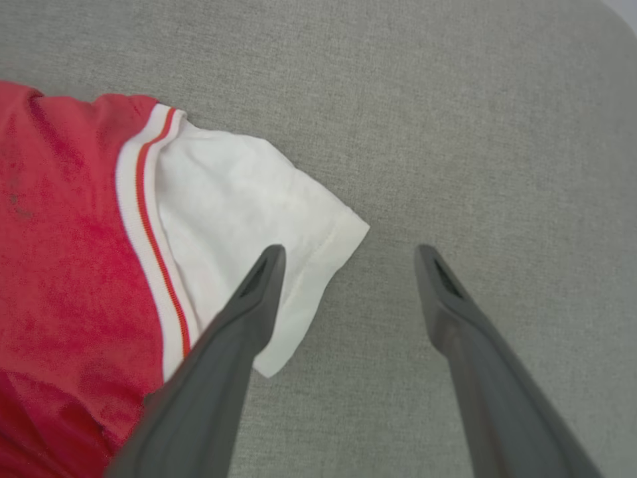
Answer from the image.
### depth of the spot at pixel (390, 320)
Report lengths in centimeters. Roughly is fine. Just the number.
19

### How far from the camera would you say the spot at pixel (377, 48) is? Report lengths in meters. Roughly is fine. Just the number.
0.21

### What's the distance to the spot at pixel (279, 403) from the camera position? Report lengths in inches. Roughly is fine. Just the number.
7

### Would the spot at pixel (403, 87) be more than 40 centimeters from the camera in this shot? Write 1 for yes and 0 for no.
0

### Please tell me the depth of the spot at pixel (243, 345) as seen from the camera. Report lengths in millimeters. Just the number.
77

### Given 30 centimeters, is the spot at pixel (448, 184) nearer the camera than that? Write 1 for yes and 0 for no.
1

